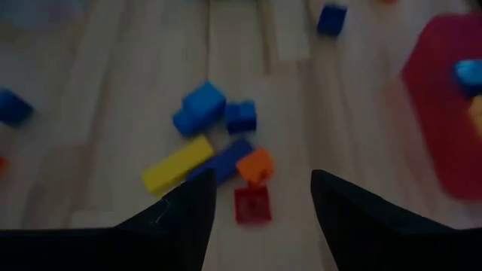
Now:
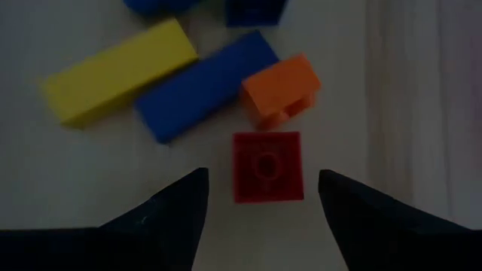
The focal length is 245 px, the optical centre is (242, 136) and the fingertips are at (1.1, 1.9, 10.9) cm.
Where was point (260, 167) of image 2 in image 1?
[249, 205]
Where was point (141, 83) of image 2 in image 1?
[188, 169]
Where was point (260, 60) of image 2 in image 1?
[244, 152]
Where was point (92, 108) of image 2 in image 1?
[166, 183]
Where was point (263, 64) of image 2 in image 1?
[245, 153]
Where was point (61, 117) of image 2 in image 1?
[152, 188]
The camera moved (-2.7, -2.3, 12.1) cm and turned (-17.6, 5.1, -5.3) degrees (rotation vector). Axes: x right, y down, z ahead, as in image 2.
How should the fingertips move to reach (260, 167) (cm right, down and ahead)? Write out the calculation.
Match in image 1: (249, 205)
Lens distortion: small
With the camera's turn undone = (249, 205) rotated by (17.6, -5.1, 5.3) degrees = (224, 127)
Disparity in y = 127 - 167 = -40 px
Pixels from centre = 127 - 136 = -9 px
Depth = (focal length × move down - pixels from centre × move ahead) / disparity = (245 × (-2.3) - (-9) × 12.1) / (-40) = (-563.5 - (-108.9)) / (-40) = -454.6 / (-40) = 11.4 cm
Right of the camera = (x - centre x) × depth / focal length = (260 - 242) × 11.4 / 245 = 0.8 cm
Down from the camera = (y - centre y) × depth / focal length = (167 - 136) × 11.4 / 245 = 1.4 cm
Offset = (right, down, depth) - fingertips = (0.8, 1.4, 11.4) - (1.1, 1.9, 10.9) = (-0.3, -0.5, 0.5) cm
Between the fingers? maybe
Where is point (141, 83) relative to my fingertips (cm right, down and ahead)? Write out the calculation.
Match in image 1: (188, 169)
Lens distortion: small
With the camera's turn undone = (188, 169) rotated by (17.6, -5.1, 5.3) degrees = (164, 87)
Disparity in x = 164 - 141 = 23 px
Pixels from centre = 164 - 242 = -78 px
Depth = (focal length × move right - pixels from centre × move ahead) / disparity = (245 × (-2.7) - (-78) × 12.1) / 23 = (-661.5 - (-943.8)) / 23 = 282.3 / 23 = 12.3 cm
Right of the camera = (x - centre x) × depth / focal length = (141 - 242) × 12.3 / 245 = -5.1 cm
Down from the camera = (y - centre y) × depth / focal length = (83 - 136) × 12.3 / 245 = -2.7 cm
Offset = (right, down, depth) - fingertips = (-5.1, -2.7, 12.3) - (1.1, 1.9, 10.9) = (-6.2, -4.6, 1.4) cm
Between the fingers? no
